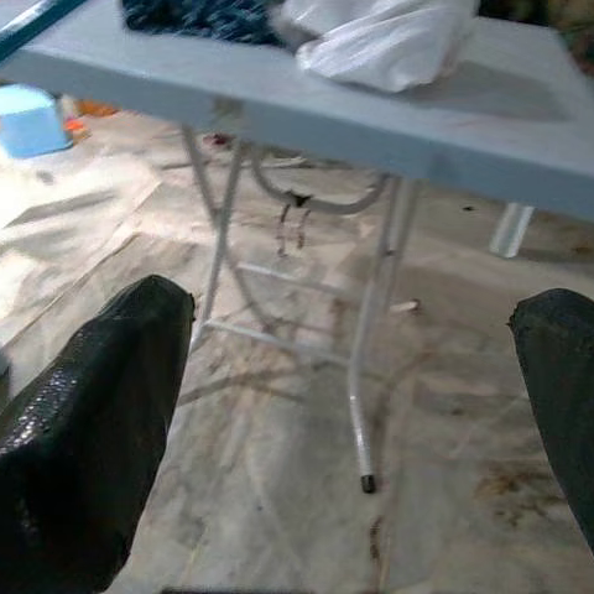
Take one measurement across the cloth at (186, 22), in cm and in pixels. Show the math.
Real size ~ 16.2 cm
Opposite edges: (125, 22), (269, 22)
Size in pixels = 269 - 125 = 144 px
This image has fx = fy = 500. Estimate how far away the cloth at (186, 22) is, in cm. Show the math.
Distance from the camera = focal length * real size / size in pixels = 500 * 16.2 / 144 = 56.2 cm
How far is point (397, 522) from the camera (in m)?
0.880
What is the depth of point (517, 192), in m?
0.433
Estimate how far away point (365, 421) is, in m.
1.037
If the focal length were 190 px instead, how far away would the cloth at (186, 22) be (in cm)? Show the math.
Distance from the camera = focal length * real size / size in pixels = 190 * 16.2 / 144 = 21.4 cm
